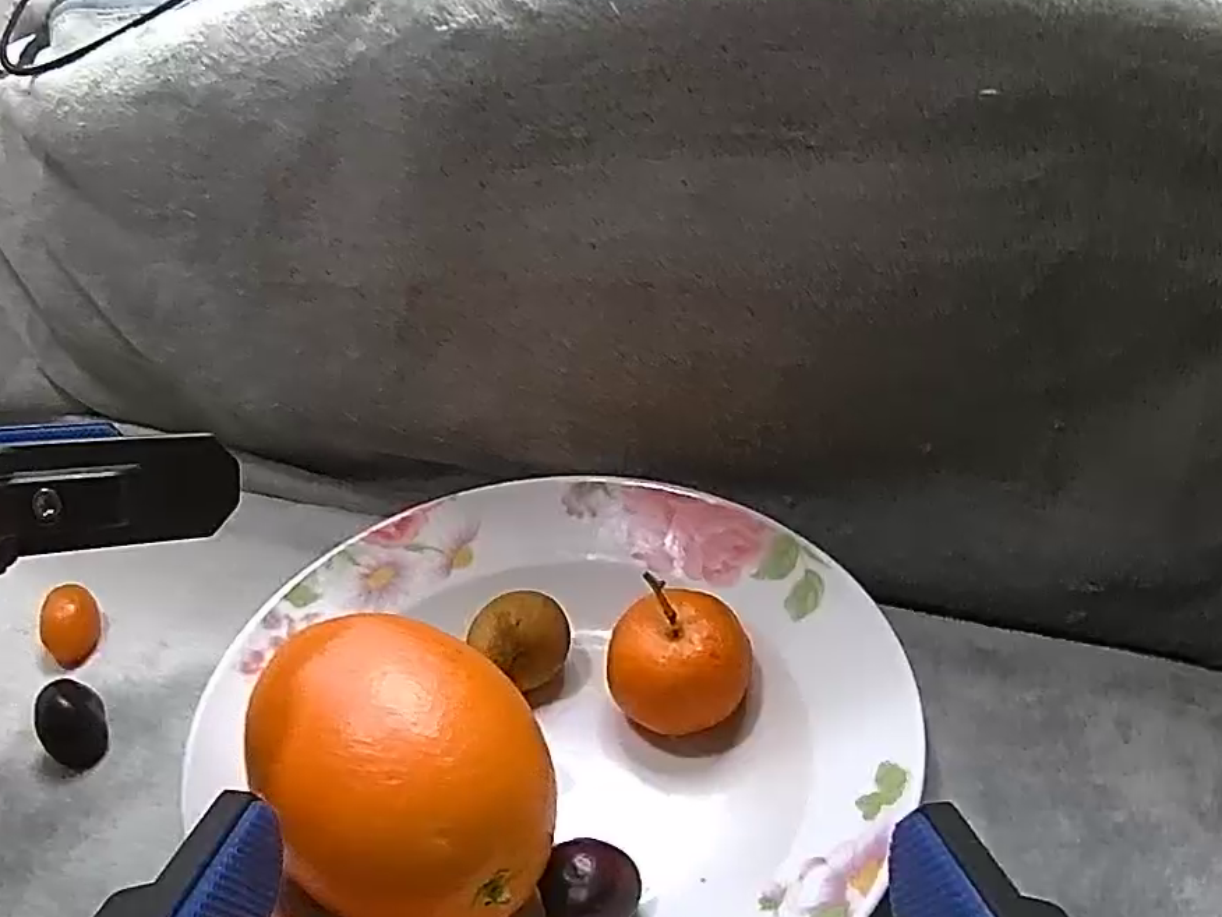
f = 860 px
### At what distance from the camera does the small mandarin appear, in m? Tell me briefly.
It's roughly 0.208 m from the lens.

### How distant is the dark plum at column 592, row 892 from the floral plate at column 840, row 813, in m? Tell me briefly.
I'd say 0.057 m.

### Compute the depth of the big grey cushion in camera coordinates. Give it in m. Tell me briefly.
It's 0.197 m away.

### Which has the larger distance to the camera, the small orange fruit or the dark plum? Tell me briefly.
the small orange fruit

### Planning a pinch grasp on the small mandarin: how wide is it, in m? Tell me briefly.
roughly 0.038 m

